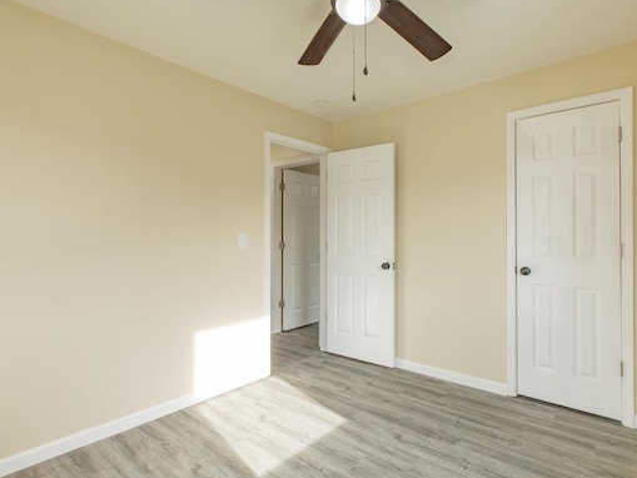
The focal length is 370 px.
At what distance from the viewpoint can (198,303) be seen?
2.86 meters

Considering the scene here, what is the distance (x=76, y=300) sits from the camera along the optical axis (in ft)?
7.52

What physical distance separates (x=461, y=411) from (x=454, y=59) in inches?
97.8

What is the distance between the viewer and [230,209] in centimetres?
306

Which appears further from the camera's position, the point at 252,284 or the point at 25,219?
the point at 252,284

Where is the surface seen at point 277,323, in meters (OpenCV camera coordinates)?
(-0.51, 1.07, 4.79)

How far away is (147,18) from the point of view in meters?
2.20

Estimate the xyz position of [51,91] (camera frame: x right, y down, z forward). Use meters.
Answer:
(-1.51, -0.84, 2.21)

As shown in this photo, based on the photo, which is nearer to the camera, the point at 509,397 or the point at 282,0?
the point at 282,0

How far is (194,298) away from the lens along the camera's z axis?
2841 millimetres

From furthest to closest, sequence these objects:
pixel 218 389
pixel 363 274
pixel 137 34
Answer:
pixel 363 274, pixel 218 389, pixel 137 34

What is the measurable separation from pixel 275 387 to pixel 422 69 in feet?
9.02

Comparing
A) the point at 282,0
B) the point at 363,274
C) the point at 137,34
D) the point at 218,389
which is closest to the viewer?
the point at 282,0

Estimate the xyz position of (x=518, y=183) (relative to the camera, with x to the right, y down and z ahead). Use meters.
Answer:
(1.52, -0.42, 2.72)

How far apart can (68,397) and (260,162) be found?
6.88 feet

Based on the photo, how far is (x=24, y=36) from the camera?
211cm

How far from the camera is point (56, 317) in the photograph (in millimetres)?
2224

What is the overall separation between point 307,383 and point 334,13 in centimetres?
269

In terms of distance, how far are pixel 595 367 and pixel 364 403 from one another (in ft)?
5.23

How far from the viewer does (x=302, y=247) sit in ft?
16.4

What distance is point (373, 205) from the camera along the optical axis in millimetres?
3522

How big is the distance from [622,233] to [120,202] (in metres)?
3.23

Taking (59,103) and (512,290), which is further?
(512,290)
